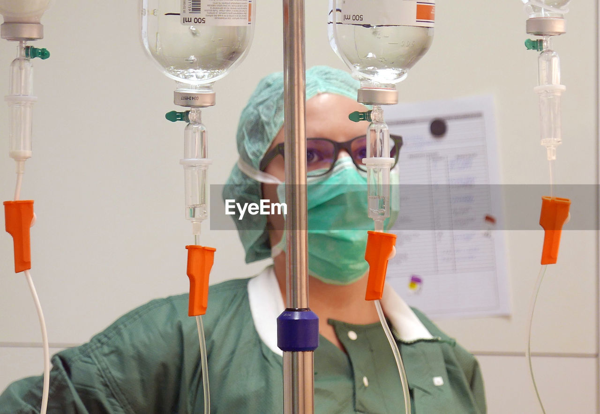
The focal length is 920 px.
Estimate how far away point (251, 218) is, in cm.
111.4
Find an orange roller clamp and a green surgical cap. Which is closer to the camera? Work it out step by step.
Orange roller clamp: pixel (19, 231), depth ≈ 69.0 cm
Green surgical cap: pixel (260, 141), depth ≈ 108.5 cm
Depths: 69.0 < 108.5
Answer: orange roller clamp
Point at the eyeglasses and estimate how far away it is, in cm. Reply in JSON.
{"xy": [330, 152], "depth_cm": 106.9}
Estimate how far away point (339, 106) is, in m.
1.077
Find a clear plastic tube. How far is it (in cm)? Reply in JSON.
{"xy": [196, 170], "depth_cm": 69.7}
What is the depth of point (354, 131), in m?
1.073
